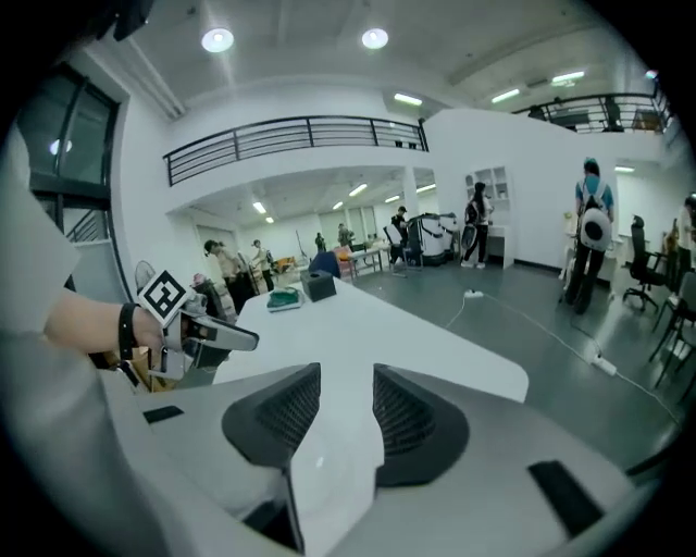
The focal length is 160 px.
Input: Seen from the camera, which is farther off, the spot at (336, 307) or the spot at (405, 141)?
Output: the spot at (405, 141)
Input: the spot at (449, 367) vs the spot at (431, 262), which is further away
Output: the spot at (431, 262)
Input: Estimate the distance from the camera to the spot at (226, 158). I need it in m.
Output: roughly 2.30 m
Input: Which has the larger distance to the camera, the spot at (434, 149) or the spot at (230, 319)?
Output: the spot at (434, 149)
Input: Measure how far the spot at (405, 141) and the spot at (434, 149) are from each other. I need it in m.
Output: roughly 0.80 m
